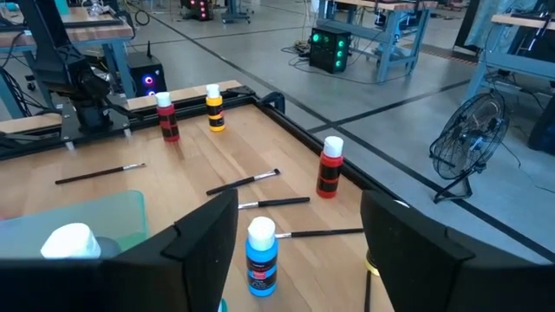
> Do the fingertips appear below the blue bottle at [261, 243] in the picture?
no
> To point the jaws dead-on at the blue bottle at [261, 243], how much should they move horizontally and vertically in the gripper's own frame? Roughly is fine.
left: 3 cm, down: 12 cm
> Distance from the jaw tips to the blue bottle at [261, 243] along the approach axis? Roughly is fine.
13 cm
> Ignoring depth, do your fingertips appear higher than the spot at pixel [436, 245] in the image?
yes
